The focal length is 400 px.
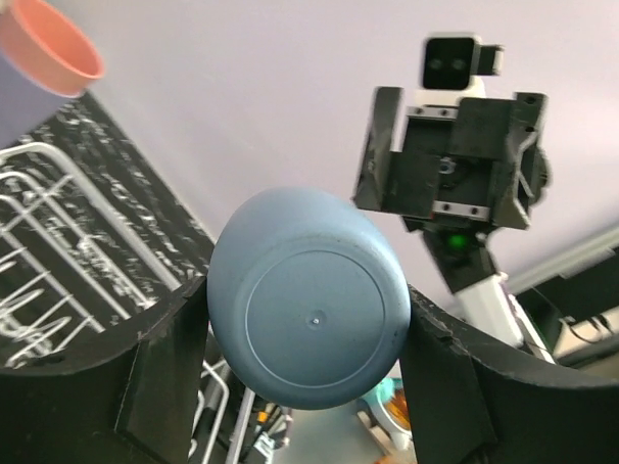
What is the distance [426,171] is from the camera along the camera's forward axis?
0.30 meters

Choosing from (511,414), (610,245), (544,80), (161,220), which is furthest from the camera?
(610,245)

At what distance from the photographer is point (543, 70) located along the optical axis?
0.68 m

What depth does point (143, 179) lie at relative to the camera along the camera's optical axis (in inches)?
25.87

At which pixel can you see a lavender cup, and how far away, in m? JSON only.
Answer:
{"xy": [2, 102], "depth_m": 0.369}

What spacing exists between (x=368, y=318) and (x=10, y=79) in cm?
40.7

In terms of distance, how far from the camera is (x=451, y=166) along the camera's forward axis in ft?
1.01

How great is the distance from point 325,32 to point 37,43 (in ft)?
1.52

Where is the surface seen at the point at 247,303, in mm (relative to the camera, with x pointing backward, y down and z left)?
(-102, 18, 16)

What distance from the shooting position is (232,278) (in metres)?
0.10

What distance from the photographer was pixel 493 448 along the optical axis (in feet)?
0.23

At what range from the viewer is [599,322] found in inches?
34.44

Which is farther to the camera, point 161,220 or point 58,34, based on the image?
point 161,220

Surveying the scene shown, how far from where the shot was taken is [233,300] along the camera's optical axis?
0.10m

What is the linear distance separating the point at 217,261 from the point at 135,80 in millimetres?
735

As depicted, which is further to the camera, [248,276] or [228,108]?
[228,108]

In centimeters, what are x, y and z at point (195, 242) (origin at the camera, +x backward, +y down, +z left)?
(-69.0, 1.9, 19.7)

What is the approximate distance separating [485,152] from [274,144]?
51.5 cm
